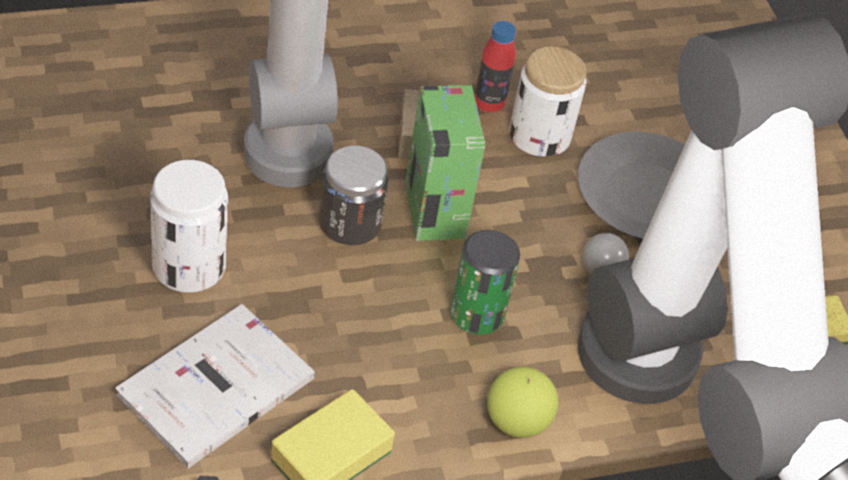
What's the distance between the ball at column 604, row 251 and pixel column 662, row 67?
0.41 meters
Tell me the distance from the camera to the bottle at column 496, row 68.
2.02 meters
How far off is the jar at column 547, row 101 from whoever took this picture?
1.96 meters
